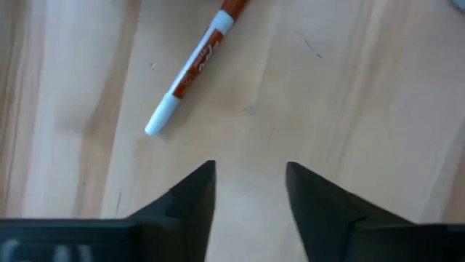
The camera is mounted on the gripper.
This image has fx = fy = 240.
Tell me if the tool tip is pointed at the red-brown marker with no more than 30 mm of miss. Write 1 for yes and 0 for no.
Answer:
0
How much farther forward along the approach axis is the red-brown marker than the fingertips, in mm?
Answer:
Roughly 56 mm.
